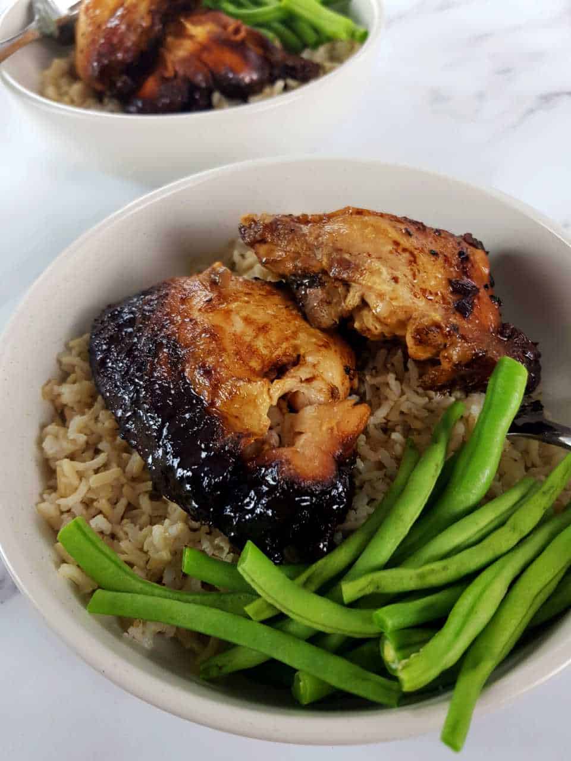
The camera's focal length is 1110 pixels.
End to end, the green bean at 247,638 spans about 8.6 cm.
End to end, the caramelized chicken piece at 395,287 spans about 10.2 cm.
